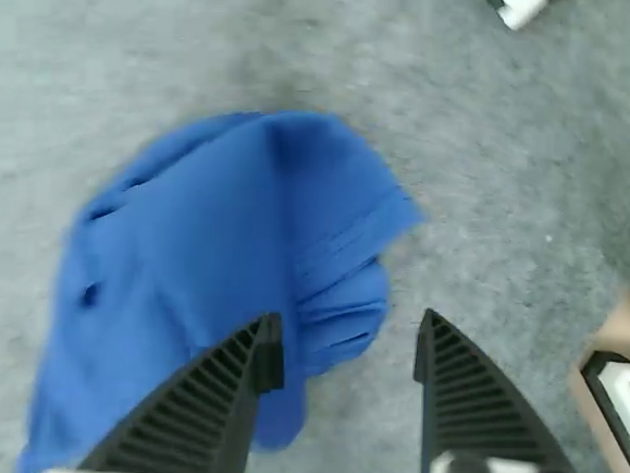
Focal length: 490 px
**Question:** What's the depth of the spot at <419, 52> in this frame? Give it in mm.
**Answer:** 254mm

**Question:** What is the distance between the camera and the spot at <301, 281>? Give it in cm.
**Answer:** 23.9cm

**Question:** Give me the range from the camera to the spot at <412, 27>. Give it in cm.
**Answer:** 25.5cm

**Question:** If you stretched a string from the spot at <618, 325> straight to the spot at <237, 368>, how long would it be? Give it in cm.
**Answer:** 20.9cm

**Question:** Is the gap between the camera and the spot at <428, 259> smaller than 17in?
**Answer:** Yes

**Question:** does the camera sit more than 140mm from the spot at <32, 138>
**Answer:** Yes

